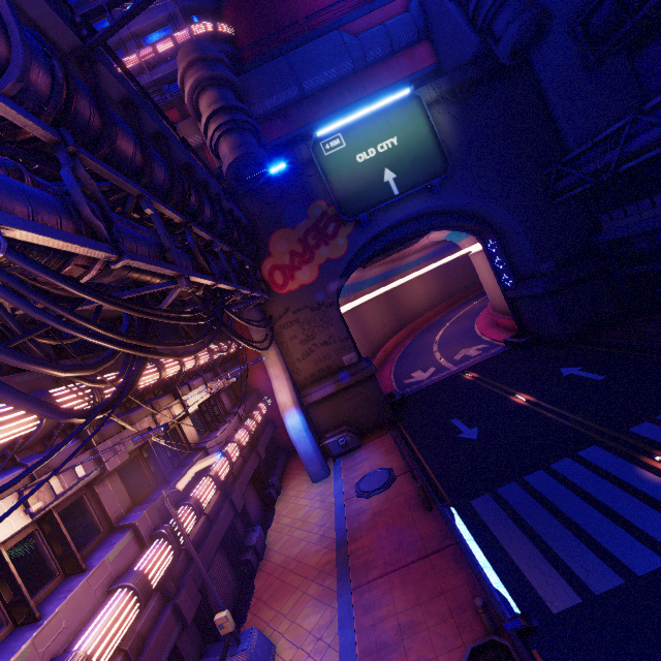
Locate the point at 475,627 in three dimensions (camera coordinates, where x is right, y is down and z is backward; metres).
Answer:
(3.47, 7.10, -7.90)

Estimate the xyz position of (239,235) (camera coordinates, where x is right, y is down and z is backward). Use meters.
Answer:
(-4.62, -4.77, -16.69)

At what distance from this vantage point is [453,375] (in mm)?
25578

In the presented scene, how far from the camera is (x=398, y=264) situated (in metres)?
51.5

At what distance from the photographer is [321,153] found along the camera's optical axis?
20.7m

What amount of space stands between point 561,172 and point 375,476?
2184 centimetres

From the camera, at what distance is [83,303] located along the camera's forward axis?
6.52 meters

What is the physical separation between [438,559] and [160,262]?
37.6 feet

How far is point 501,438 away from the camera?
15016 mm

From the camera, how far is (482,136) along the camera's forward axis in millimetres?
21344

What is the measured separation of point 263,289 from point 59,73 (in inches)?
599

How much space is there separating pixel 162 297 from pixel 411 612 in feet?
38.6

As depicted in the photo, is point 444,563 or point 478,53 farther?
point 478,53

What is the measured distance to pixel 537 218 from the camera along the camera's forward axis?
2164 cm

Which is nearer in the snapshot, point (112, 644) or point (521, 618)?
point (112, 644)

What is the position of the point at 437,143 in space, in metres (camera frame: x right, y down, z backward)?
(6.70, -11.75, -20.72)

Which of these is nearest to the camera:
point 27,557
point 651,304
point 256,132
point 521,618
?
point 27,557

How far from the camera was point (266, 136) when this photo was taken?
76.2 feet

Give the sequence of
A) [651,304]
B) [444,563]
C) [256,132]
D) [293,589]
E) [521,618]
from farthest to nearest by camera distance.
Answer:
[651,304]
[256,132]
[293,589]
[444,563]
[521,618]

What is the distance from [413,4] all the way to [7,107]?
90.6 ft

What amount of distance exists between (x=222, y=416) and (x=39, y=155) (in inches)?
524

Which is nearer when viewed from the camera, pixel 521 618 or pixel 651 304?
pixel 521 618

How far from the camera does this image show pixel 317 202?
2150cm
